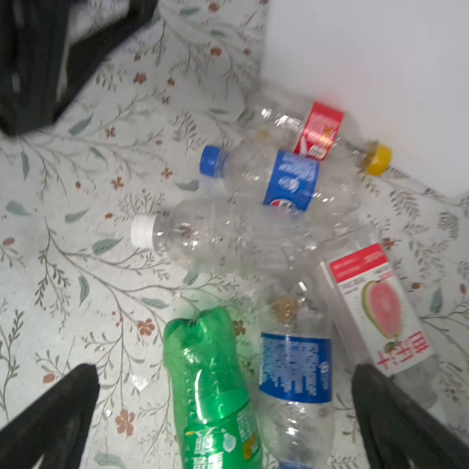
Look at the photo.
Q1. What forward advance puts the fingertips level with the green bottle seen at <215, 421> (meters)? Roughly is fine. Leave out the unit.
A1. 0.04

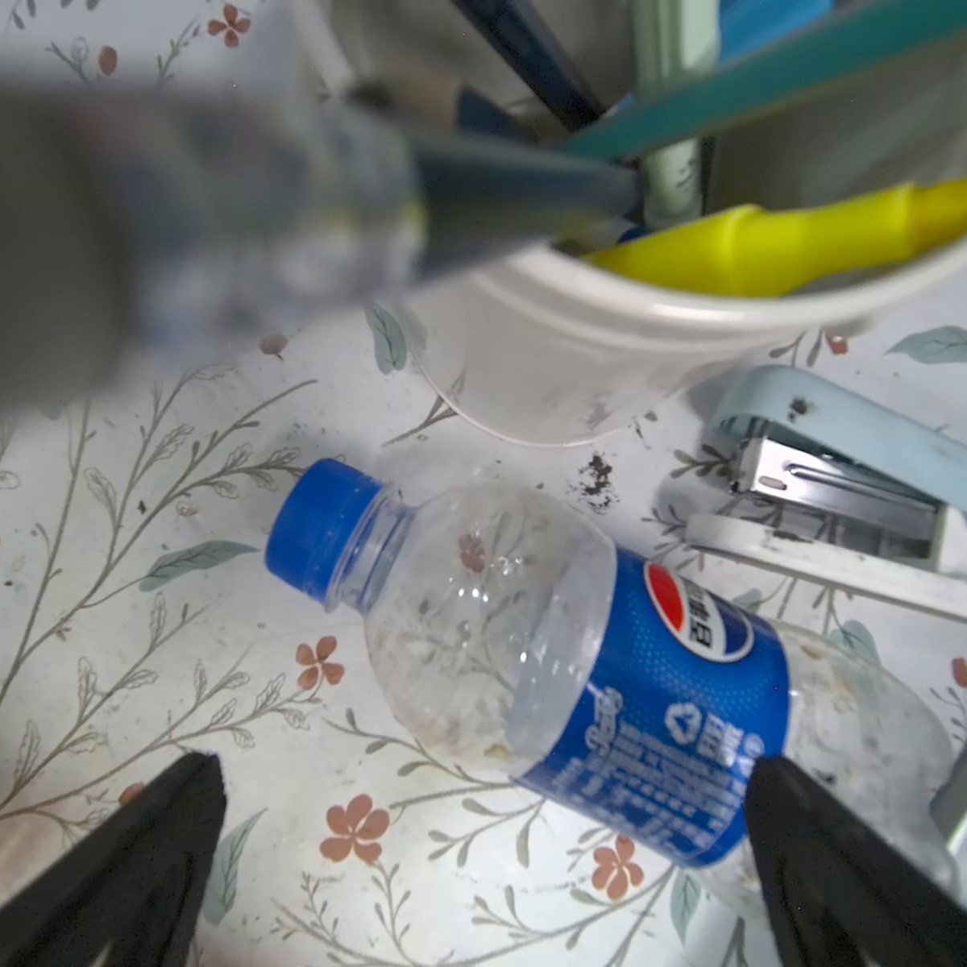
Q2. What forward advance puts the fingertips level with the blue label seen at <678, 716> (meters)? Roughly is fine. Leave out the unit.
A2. 0.01

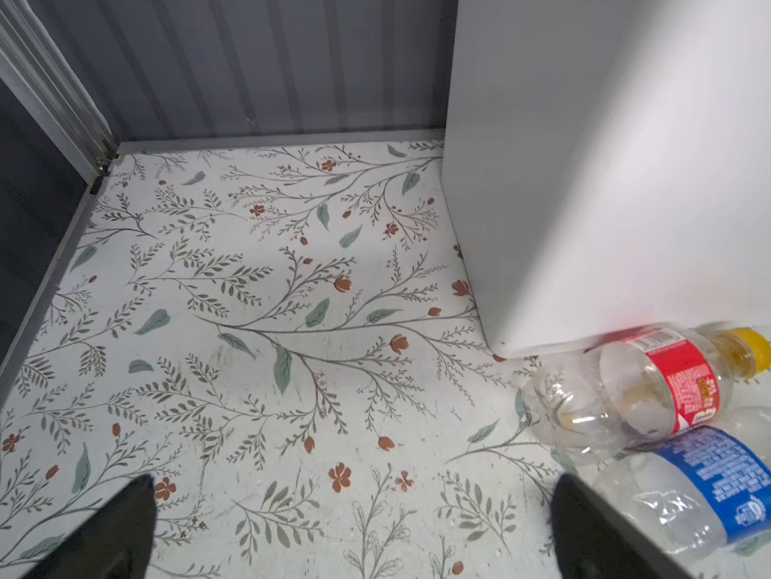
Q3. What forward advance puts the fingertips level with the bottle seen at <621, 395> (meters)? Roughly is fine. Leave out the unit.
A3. 0.13

